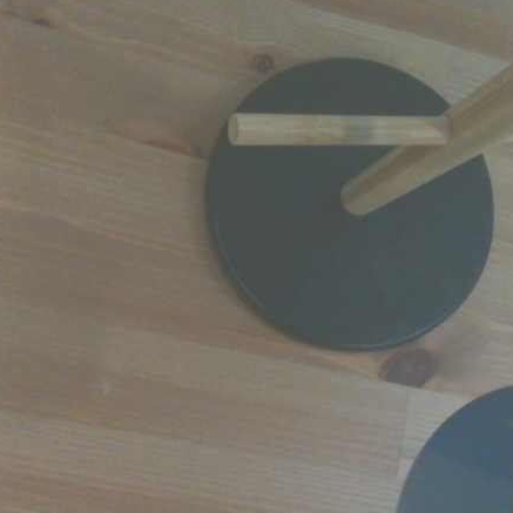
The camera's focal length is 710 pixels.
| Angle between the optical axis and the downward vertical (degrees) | 14 |
